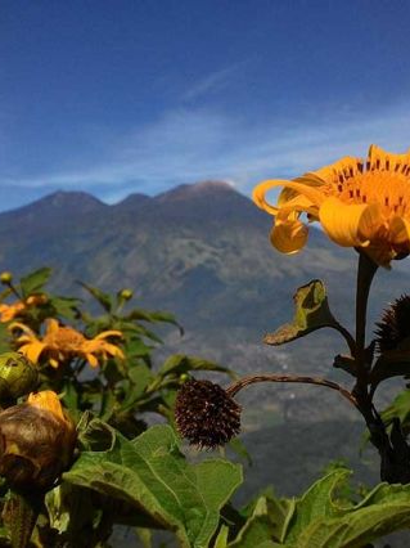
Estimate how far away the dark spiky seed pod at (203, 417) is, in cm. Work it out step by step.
Endpoints: (207, 379), (207, 449)
Physical size ≈ 2.6 cm
Size in the image = 449 − 379 = 70 px
Focal length ≈ 720 px
Distance = focal length × physical size / size in the image = 720 × 2.6 / 70 = 26.7 cm
